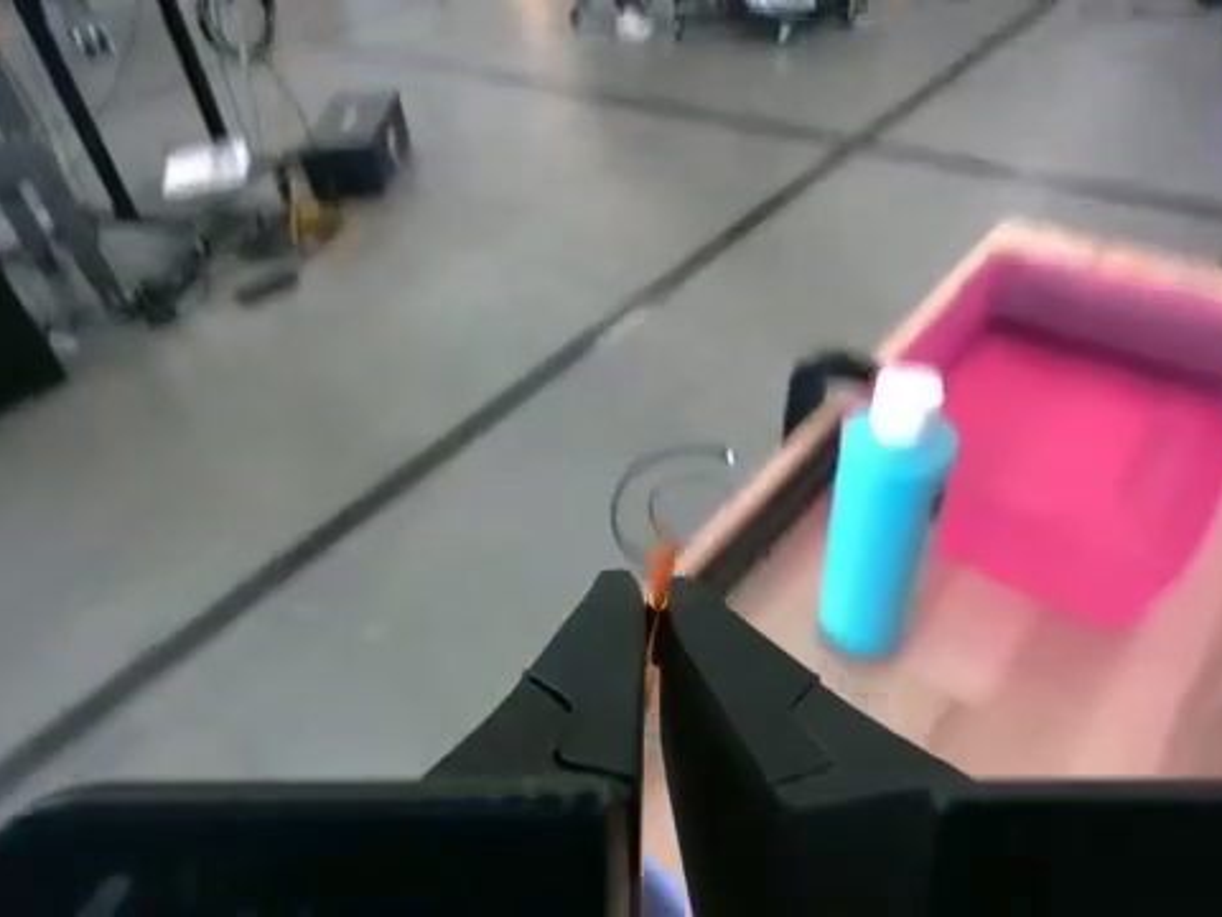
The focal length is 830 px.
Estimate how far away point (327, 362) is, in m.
2.26
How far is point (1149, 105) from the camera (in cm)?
277.9
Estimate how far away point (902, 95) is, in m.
3.10
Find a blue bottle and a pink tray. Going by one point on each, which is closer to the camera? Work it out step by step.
Blue bottle: pixel (899, 441), depth ≈ 35.5 cm
Pink tray: pixel (1113, 373), depth ≈ 58.0 cm
Depths: 35.5 < 58.0
Answer: blue bottle
